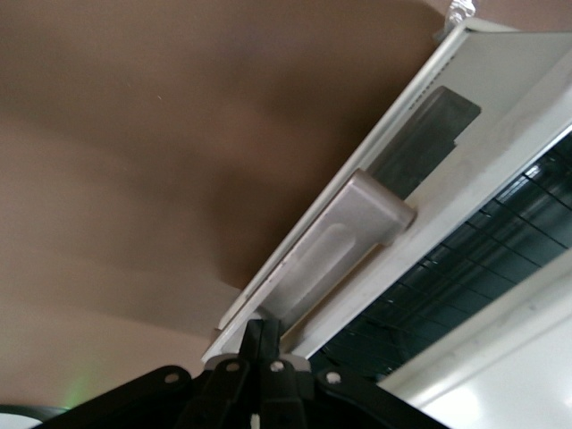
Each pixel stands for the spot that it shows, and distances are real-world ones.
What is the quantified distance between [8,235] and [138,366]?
25.7 cm

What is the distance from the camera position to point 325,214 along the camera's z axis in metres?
0.155

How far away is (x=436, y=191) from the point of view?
146 millimetres

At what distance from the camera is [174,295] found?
1.301 feet

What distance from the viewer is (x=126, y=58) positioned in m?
0.238

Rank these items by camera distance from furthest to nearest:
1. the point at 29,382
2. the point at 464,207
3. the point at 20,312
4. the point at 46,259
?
the point at 29,382 > the point at 20,312 > the point at 46,259 > the point at 464,207

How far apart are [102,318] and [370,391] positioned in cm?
40.4

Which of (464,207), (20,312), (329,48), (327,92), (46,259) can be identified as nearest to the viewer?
(464,207)

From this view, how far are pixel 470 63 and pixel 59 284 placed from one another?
424 mm

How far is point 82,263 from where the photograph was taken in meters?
0.349

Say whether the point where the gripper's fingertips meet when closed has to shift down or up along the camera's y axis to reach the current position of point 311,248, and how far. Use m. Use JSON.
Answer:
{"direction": "up", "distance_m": 0.038}

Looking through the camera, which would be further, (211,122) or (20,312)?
(20,312)

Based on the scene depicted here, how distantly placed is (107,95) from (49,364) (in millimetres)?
393

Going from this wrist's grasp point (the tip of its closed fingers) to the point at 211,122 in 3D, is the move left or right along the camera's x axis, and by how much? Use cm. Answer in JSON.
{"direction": "left", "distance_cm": 5.3}

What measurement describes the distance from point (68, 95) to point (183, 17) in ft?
0.339

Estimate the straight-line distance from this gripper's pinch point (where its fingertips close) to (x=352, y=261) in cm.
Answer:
5.1

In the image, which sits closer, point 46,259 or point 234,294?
point 46,259

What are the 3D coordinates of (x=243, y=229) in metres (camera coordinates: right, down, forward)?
(-0.047, 0.014, 0.347)

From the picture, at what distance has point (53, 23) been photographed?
221 mm

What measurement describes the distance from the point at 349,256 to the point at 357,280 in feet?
0.037

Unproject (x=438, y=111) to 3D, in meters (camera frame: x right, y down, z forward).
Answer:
(0.095, -0.066, 0.219)

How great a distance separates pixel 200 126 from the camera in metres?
0.276

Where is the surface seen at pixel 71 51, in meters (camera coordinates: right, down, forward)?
(-0.149, -0.111, 0.232)

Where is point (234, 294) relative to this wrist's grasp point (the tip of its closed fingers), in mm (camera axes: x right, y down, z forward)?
(-56, 41, 253)

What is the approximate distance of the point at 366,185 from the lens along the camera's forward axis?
0.145 meters

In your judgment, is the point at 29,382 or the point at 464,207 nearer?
the point at 464,207

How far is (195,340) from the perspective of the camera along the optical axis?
1.500 ft
